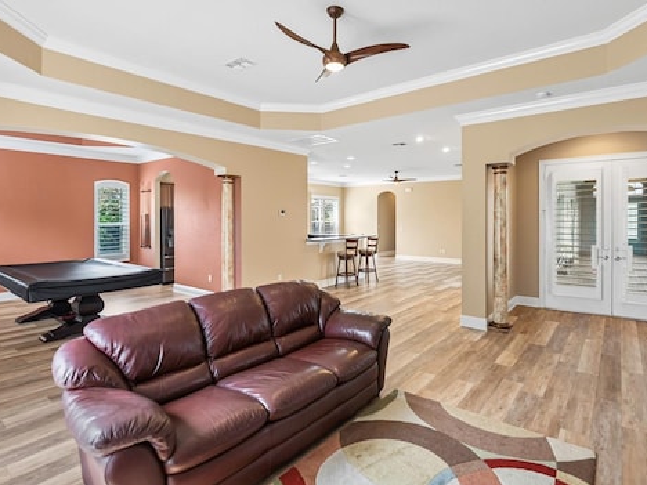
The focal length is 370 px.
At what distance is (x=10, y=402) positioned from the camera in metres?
3.25

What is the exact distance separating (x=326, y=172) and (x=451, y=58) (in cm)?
709

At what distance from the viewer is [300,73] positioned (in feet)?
14.3

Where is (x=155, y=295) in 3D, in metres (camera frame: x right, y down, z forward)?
(-3.18, 0.98, 7.44)

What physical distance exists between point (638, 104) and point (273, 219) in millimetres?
5227

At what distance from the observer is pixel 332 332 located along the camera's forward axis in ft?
10.6

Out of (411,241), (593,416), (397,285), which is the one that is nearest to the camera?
(593,416)

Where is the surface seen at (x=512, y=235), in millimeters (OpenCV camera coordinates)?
(2983, -117, 5685)

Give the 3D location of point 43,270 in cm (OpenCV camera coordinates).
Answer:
(-378, 36, 537)

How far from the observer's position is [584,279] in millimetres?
5384

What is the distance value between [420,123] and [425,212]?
7328mm

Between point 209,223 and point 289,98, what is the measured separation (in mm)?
2905

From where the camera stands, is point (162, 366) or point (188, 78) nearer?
point (162, 366)

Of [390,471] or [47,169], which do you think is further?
[47,169]

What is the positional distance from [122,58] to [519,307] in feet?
21.1

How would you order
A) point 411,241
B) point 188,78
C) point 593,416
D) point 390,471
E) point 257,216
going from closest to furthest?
1. point 390,471
2. point 593,416
3. point 188,78
4. point 257,216
5. point 411,241

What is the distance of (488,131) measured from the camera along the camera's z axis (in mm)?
4678

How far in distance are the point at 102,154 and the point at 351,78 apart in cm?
611

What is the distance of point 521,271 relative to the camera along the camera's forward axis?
6027 millimetres

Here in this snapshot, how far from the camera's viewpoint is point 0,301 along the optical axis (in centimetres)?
678

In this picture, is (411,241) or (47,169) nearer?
(47,169)

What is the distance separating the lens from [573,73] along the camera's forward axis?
3.41 metres

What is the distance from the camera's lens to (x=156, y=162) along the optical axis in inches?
326
